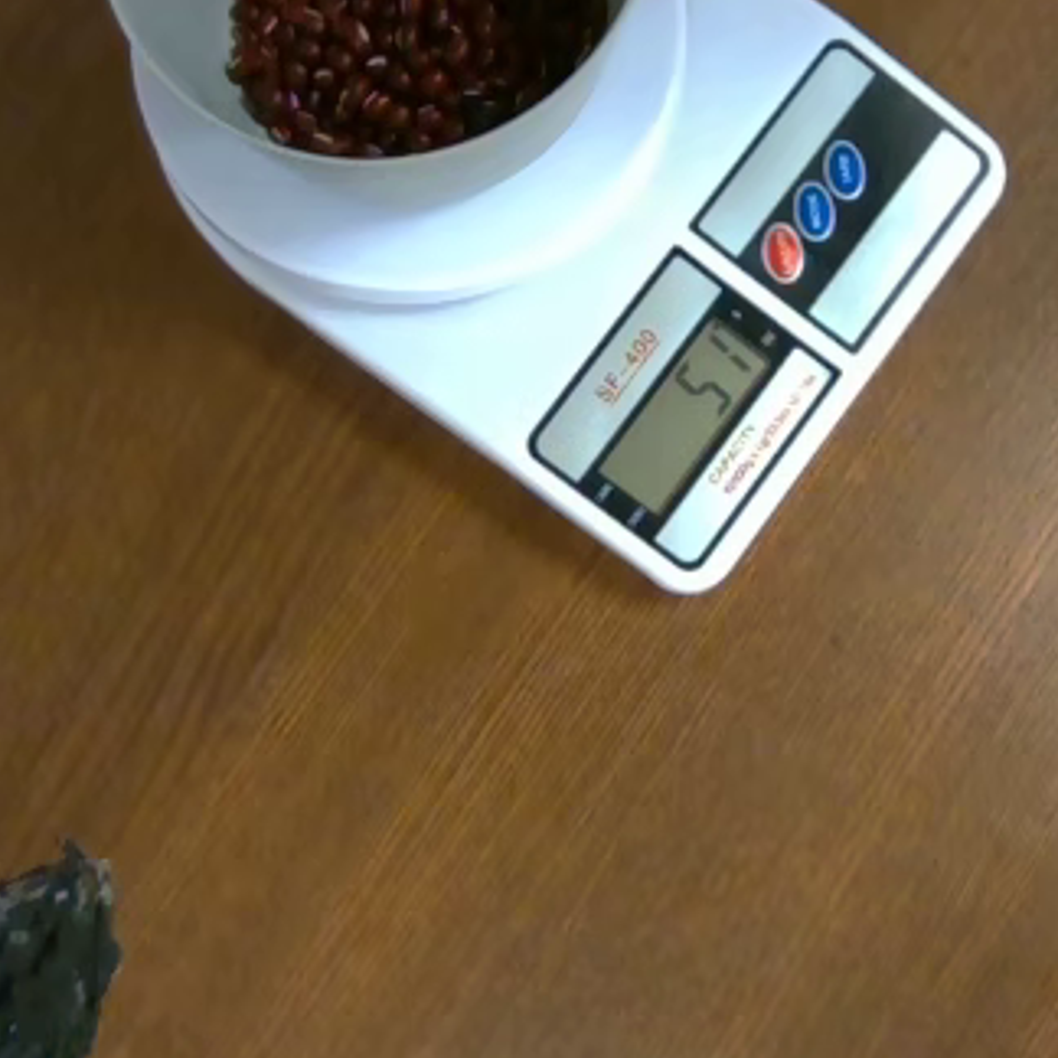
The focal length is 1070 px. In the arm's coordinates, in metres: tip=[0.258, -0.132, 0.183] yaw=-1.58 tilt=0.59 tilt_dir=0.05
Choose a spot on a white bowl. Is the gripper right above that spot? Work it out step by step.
White bowl: pixel (168, 34)
Where the gripper would land: (646, 777)
Error right in the image ≈ -0.108 m
Error up in the image ≈ 0.169 m
Image right, in the arm's axes = (cos(yaw), sin(yaw)) = (cos(-1.58), sin(-1.58)) = (-0.009, -1.000)
Image up, in the arm's axes = (-sin(yaw), cos(yaw)) = (1.000, -0.009)
Move = error right · image right + error up · image up = -0.108 · (-0.009, -1.000) + 0.169 · (1.000, -0.009) = (0.170, 0.106) m
Target = tip + move = (0.258, -0.132) + (0.170, 0.106) = (0.428, -0.026) m
Distance to move = √(0.170² + 0.106²) = 0.200 m
Lined up (within 0.02 m)? 0.200 ≥ 0.02, so no
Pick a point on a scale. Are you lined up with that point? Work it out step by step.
Scale: pixel (638, 315)
Where the gripper would land: (646, 777)
Error right in the image ≈ -0.002 m
Error up in the image ≈ 0.121 m
Image right, in the arm's axes = (cos(yaw), sin(yaw)) = (cos(-1.58), sin(-1.58)) = (-0.009, -1.000)
Image up, in the arm's axes = (-sin(yaw), cos(yaw)) = (1.000, -0.009)
Move = error right · image right + error up · image up = -0.002 · (-0.009, -1.000) + 0.121 · (1.000, -0.009) = (0.121, 0.001) m
Target = tip + move = (0.258, -0.132) + (0.121, 0.001) = (0.379, -0.131) m
Distance to move = √(0.121² + 0.001²) = 0.121 m
Lined up (within 0.02 m)? 0.121 ≥ 0.02, so no
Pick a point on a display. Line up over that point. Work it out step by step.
Display: pixel (720, 373)
Where the gripper would land: (646, 777)
Error right in the image ≈ 0.019 m
Error up in the image ≈ 0.106 m
Image right, in the arm's axes = (cos(yaw), sin(yaw)) = (cos(-1.58), sin(-1.58)) = (-0.009, -1.000)
Image up, in the arm's axes = (-sin(yaw), cos(yaw)) = (1.000, -0.009)
Move = error right · image right + error up · image up = 0.019 · (-0.009, -1.000) + 0.106 · (1.000, -0.009) = (0.106, -0.020) m
Target = tip + move = (0.258, -0.132) + (0.106, -0.020) = (0.364, -0.152) m
Distance to move = √(0.106² + (-0.020)²) = 0.108 m
Already lined up (within 0.02 m)? 0.108 ≥ 0.02, so no
